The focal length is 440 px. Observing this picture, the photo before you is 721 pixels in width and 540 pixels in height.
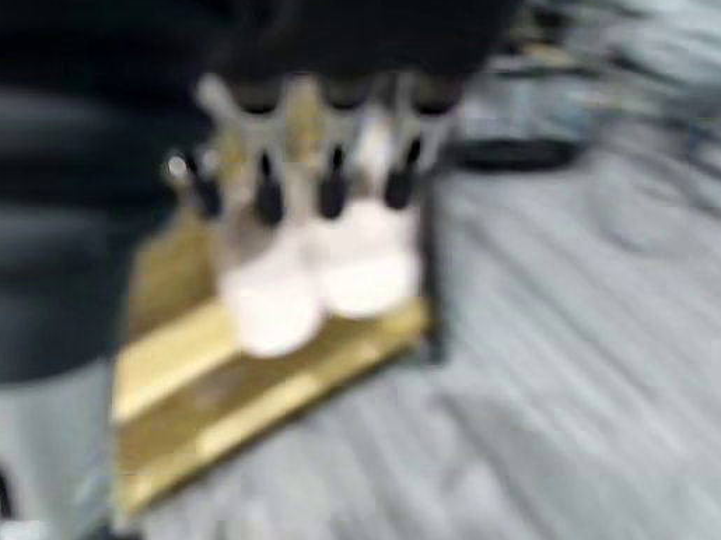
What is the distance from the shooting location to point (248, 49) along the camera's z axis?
0.082 m

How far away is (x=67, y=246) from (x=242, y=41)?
0.046m

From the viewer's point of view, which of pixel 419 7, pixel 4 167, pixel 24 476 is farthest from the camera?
pixel 24 476

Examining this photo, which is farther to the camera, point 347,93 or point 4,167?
point 347,93

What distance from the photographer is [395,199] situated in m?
0.177

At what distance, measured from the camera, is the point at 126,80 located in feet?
0.208

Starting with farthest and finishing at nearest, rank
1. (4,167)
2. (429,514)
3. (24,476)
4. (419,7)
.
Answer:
1. (429,514)
2. (24,476)
3. (419,7)
4. (4,167)

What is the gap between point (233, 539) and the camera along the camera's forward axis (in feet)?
2.060

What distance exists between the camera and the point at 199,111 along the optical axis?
78mm

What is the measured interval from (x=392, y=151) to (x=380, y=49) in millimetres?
67

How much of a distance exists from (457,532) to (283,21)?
27.59 inches

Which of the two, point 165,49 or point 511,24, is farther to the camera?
point 511,24

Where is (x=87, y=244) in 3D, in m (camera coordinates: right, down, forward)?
(-0.049, -0.005, 0.074)

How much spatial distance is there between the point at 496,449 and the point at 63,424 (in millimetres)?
706

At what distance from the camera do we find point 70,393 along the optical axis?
9.8 centimetres

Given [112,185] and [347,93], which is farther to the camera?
[347,93]

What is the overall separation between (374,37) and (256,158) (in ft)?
0.257

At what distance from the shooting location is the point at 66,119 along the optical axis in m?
0.061

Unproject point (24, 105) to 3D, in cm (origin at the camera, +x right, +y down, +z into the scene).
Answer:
(-4.7, -2.3, 5.8)

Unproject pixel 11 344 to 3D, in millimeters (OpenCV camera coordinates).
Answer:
(-68, 14, 78)

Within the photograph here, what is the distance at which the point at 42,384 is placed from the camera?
0.088 meters

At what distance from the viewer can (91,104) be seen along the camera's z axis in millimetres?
62

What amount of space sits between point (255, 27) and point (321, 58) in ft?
0.059
